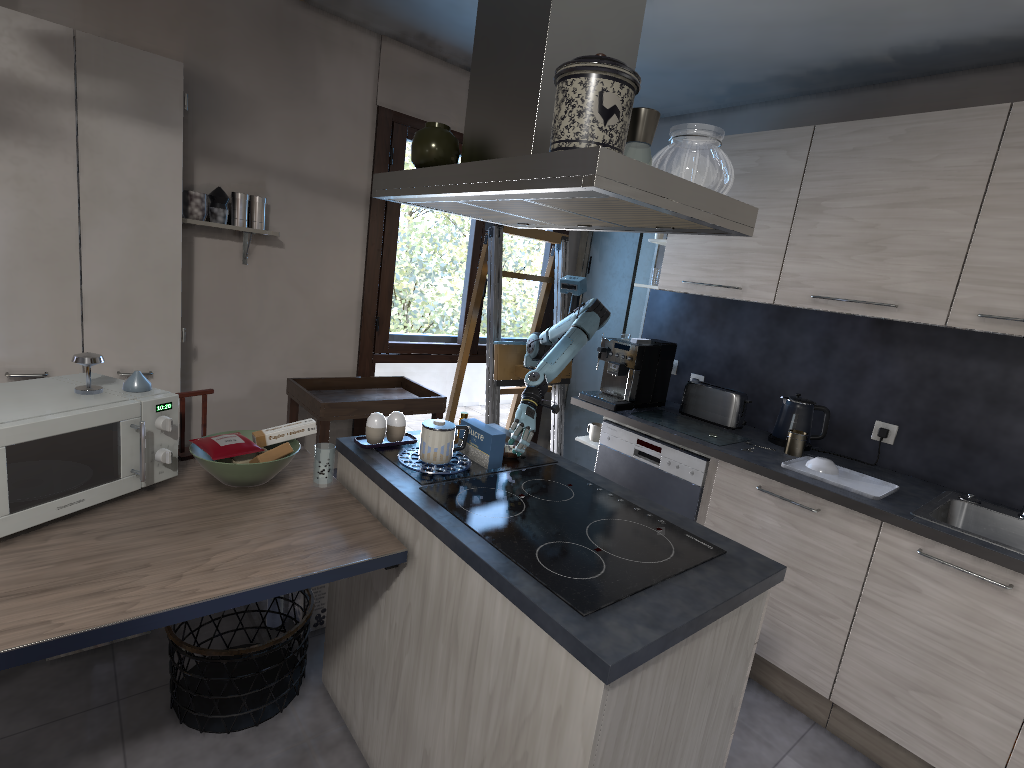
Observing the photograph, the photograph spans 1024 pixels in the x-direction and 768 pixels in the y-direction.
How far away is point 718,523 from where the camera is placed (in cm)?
223.7

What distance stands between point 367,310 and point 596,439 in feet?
4.558

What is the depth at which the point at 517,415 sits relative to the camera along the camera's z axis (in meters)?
1.716

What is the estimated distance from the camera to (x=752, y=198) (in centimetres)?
235.1

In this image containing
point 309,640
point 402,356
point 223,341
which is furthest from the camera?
point 402,356

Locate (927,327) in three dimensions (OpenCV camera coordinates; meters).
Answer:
(1.687, -0.229, 2.157)

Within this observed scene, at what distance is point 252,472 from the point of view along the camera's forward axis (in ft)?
4.994

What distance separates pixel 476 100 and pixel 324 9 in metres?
1.451

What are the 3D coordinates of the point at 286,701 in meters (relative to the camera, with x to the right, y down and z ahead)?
(-0.759, 1.068, 1.787)

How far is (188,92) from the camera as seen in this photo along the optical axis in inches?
82.18

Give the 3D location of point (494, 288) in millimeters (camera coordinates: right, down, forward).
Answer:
(-78, -425, 2364)

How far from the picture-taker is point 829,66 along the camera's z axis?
2.182 m

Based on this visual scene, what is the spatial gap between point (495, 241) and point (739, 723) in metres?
2.135

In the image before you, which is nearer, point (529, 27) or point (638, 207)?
point (638, 207)

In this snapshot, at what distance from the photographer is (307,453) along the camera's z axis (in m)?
1.906

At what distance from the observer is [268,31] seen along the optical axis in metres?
2.204

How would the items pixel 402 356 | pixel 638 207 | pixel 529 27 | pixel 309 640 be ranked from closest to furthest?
pixel 638 207
pixel 529 27
pixel 309 640
pixel 402 356

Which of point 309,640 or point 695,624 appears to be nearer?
point 695,624

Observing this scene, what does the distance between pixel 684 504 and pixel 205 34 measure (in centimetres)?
275.0

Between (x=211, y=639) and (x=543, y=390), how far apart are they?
1.508m

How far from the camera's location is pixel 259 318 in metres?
2.450

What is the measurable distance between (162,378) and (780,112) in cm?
301.7

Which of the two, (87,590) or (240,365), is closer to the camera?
(87,590)
